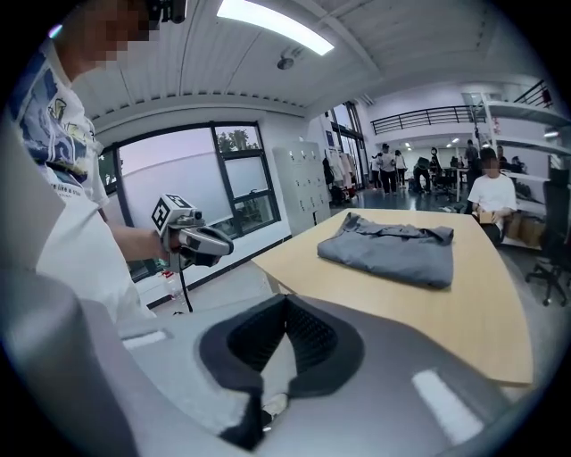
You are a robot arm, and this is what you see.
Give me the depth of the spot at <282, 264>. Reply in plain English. The depth of the spot at <282, 264> is 0.564 m.
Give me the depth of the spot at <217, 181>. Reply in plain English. The depth of the spot at <217, 181> is 2.139 m.
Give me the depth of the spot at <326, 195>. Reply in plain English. The depth of the spot at <326, 195> is 2.811 m.
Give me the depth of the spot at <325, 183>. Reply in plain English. The depth of the spot at <325, 183> is 2.736 m.
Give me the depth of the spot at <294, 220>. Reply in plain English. The depth of the spot at <294, 220> is 2.626 m.
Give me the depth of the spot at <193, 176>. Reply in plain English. The depth of the spot at <193, 176> is 1.896 m.
